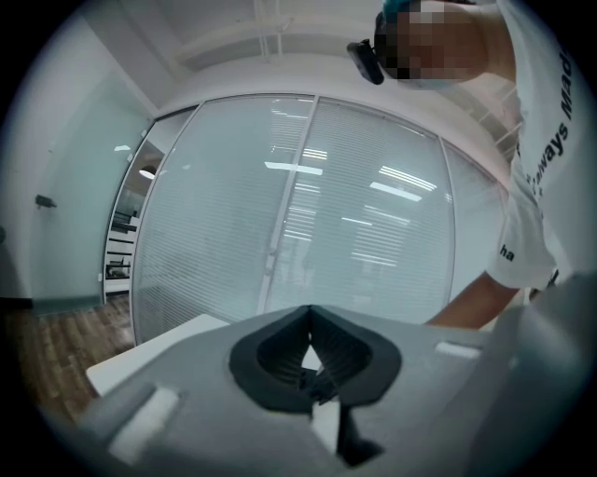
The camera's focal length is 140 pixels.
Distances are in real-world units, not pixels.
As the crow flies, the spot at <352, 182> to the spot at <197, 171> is 0.992 m.
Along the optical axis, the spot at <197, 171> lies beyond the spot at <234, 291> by 0.116 m.
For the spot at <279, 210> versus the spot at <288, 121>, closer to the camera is the spot at <279, 210>.
